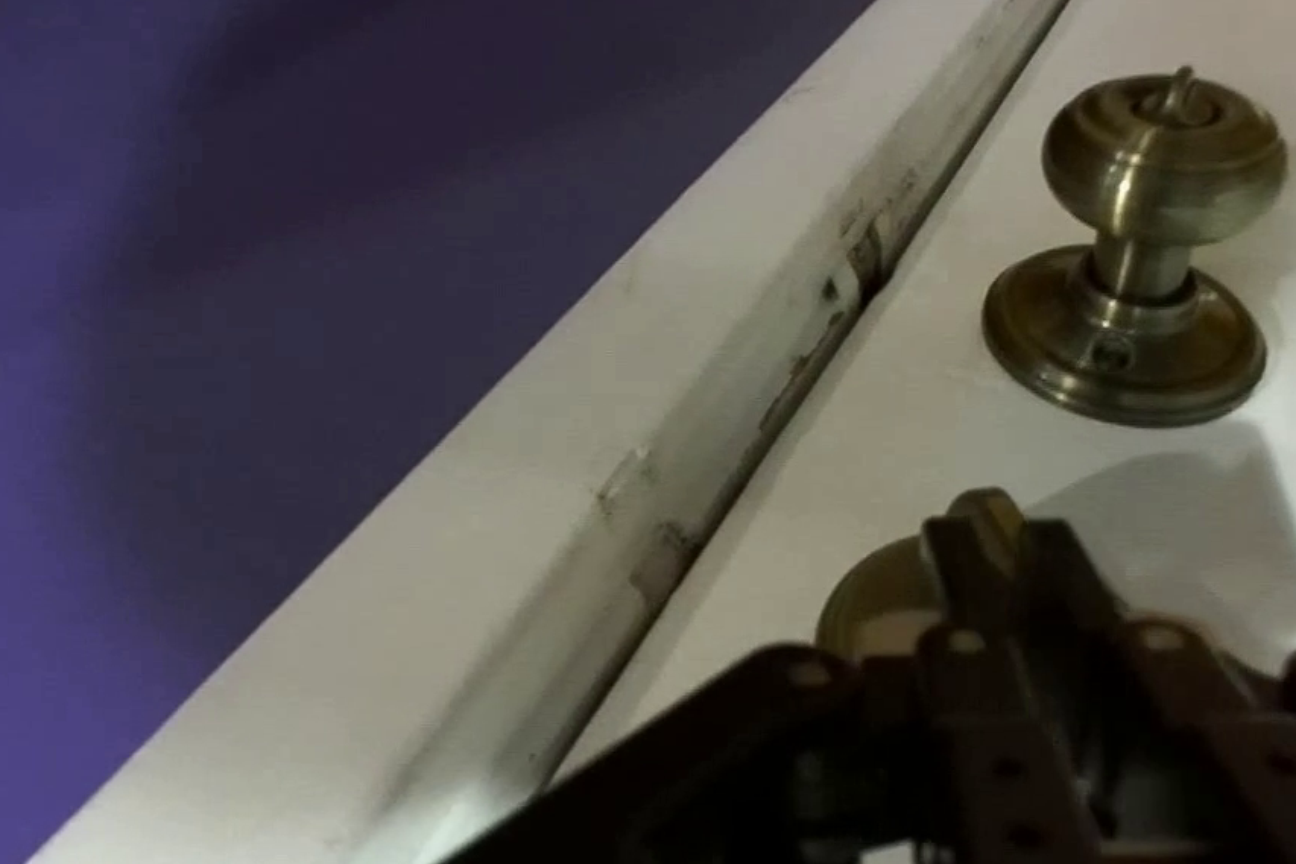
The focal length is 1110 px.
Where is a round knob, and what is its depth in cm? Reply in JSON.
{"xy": [1167, 145], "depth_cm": 23.8}
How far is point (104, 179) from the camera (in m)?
0.321
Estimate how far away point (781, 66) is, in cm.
39.2
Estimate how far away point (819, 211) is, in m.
0.285
